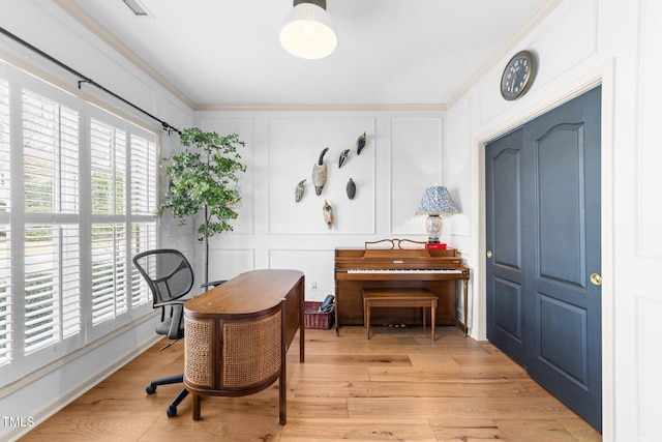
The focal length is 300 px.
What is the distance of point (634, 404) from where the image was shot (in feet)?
4.65

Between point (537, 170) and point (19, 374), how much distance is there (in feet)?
11.6

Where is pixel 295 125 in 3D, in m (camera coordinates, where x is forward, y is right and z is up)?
(3.73, -0.45, 1.20)

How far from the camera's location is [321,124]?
3.71 m

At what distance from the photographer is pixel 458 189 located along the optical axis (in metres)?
3.36

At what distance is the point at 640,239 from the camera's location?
54.9 inches

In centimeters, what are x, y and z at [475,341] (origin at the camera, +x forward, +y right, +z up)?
(297, 145, -120)

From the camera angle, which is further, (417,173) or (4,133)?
(417,173)

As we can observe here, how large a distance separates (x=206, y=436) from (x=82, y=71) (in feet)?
8.28

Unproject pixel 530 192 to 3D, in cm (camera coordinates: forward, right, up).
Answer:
(230, 155, 23)

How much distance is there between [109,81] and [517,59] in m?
3.19

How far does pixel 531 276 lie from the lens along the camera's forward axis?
229cm

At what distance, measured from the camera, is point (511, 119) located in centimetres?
239

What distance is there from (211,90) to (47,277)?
7.80ft

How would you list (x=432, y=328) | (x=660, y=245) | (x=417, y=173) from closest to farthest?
(x=660, y=245)
(x=432, y=328)
(x=417, y=173)

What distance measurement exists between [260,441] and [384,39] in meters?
2.85

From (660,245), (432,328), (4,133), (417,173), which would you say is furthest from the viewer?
(417,173)

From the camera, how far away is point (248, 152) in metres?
3.76

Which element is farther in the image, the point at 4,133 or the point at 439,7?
the point at 439,7

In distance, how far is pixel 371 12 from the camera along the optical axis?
203cm

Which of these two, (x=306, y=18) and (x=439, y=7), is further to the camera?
(x=439, y=7)

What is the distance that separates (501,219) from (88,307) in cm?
340

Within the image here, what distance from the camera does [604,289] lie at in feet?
5.18
